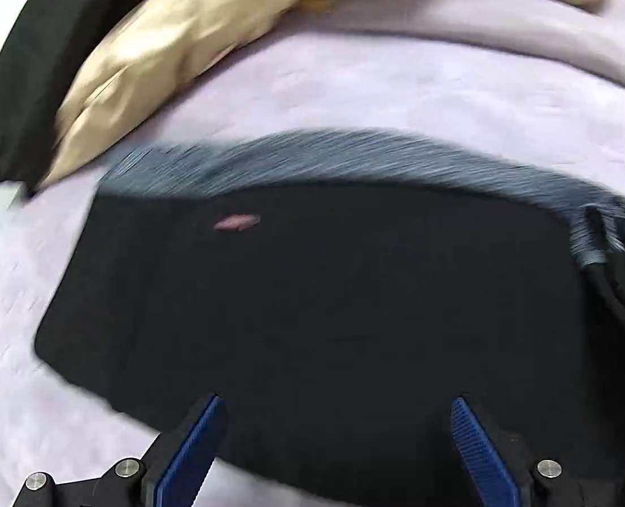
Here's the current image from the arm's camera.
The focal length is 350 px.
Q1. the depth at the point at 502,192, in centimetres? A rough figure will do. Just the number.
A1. 18

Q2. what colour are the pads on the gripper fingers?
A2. the gripper pads are blue.

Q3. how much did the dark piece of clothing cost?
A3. can't tell from a photo

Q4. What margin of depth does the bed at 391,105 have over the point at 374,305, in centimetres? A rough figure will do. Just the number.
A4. 7

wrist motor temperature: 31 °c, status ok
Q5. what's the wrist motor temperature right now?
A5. the wrist motor is at 31 °c.

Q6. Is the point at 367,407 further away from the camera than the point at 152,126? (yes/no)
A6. No

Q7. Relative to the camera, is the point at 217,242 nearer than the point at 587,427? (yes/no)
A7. No

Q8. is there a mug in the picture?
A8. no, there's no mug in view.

